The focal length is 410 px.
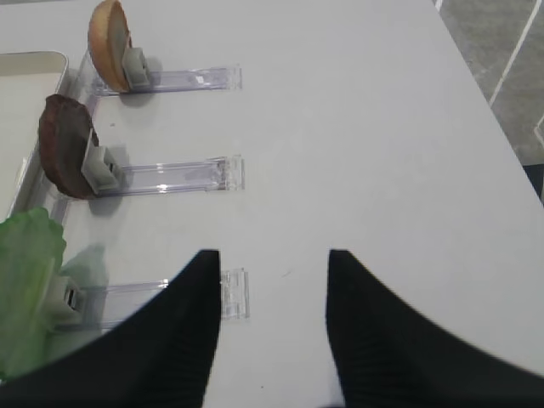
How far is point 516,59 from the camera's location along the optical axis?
61.98 inches

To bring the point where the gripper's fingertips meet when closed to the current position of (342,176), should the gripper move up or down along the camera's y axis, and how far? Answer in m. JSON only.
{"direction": "up", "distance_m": 0.039}

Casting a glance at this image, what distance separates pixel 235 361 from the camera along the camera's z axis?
1.000 feet

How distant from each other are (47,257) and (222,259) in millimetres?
131

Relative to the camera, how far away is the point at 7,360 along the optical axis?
251 mm

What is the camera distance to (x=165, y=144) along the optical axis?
1.437 ft

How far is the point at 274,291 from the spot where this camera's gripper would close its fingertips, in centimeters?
22.2

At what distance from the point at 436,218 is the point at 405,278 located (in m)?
0.070

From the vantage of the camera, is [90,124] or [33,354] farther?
[90,124]

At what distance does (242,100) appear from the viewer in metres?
0.477

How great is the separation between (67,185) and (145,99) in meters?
0.176

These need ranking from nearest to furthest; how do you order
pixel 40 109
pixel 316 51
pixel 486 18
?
pixel 40 109, pixel 316 51, pixel 486 18

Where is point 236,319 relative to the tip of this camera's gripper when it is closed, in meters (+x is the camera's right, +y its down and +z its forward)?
(-0.029, 0.075, 0.201)

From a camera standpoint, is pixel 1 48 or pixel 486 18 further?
pixel 486 18

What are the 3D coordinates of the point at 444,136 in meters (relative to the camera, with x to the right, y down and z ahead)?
(0.178, -0.057, 0.437)

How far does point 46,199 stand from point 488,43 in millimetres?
1720

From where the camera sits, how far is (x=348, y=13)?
1.911 feet

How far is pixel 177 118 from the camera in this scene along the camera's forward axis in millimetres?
461

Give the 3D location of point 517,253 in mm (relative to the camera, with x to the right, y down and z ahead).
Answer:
(205, 53, 354)

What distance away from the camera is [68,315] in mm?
315

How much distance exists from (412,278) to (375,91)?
0.234 m

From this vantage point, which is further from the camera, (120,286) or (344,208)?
(344,208)

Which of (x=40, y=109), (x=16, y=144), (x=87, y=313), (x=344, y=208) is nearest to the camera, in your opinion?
(x=87, y=313)

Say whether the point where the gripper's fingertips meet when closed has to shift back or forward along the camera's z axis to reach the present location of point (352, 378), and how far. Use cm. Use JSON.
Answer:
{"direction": "back", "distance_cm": 2.8}

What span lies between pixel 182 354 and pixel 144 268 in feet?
0.963

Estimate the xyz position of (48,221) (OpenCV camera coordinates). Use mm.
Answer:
(-170, 23, 316)

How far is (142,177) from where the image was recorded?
412 millimetres
